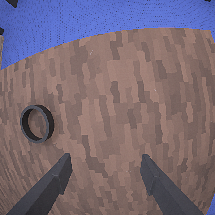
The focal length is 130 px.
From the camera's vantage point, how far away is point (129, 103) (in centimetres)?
25.8

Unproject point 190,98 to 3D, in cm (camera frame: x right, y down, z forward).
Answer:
(18.6, -2.1, 24.3)

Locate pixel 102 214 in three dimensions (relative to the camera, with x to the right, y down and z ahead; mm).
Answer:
(-15, 322, 287)

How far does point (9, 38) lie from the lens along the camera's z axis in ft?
4.239

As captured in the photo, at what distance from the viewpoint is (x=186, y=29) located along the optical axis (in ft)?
0.753

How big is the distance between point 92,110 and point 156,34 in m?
0.223

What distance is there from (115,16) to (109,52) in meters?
1.240

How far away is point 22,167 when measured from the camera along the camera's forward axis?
0.303m

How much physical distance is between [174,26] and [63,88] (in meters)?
1.435

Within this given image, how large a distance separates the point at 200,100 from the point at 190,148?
0.116 metres

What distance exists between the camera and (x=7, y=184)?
1.064 ft

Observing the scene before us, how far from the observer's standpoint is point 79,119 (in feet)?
0.890

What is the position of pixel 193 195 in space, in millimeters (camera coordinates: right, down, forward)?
(257, 263, 255)

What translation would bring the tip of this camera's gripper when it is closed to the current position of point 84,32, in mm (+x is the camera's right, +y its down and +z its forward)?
(-247, -856, 1062)

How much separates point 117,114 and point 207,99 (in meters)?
0.220

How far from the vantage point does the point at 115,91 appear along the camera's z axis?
0.259 m

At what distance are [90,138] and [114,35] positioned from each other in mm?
234

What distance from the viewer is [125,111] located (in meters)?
0.260

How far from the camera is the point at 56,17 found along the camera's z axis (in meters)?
1.201
